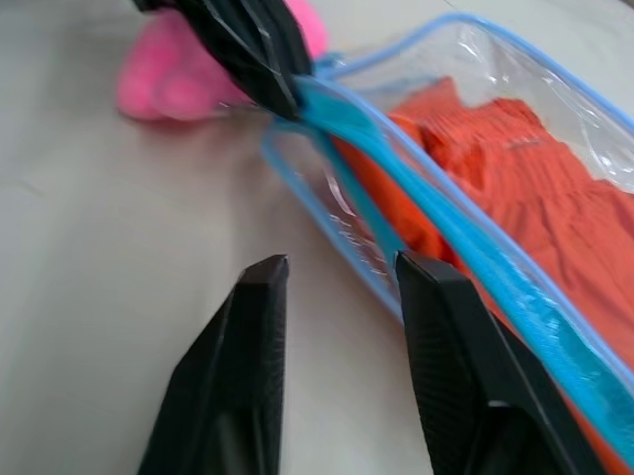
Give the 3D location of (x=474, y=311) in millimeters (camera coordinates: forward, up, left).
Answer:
(69, -12, -25)

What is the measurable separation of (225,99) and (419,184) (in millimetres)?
113

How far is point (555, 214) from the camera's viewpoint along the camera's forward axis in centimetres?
20.7

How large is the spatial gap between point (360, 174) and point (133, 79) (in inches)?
4.71

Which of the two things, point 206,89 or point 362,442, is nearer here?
point 362,442

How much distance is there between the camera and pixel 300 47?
0.165m

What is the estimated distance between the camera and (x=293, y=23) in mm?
166

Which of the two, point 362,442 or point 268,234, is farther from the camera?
point 268,234

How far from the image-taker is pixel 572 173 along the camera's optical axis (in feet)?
0.763

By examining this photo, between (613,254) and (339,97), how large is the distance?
0.465ft

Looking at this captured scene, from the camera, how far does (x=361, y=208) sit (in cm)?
15.4

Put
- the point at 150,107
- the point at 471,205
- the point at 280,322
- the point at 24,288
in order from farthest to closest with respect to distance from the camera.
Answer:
the point at 150,107 → the point at 24,288 → the point at 471,205 → the point at 280,322

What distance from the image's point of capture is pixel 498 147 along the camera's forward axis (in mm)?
229

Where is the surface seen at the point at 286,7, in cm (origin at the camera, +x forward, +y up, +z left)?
(16.6, 8.9, 1.2)

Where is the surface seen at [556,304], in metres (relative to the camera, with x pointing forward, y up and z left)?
(0.110, -0.017, -0.061)

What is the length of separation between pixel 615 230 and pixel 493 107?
0.098 meters

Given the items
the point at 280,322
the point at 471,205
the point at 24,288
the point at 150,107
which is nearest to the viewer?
the point at 280,322

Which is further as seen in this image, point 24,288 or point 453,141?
point 453,141

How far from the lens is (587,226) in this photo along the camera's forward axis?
0.654 ft

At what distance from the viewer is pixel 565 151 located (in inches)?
9.46

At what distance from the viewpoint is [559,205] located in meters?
0.218

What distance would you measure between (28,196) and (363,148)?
0.459ft
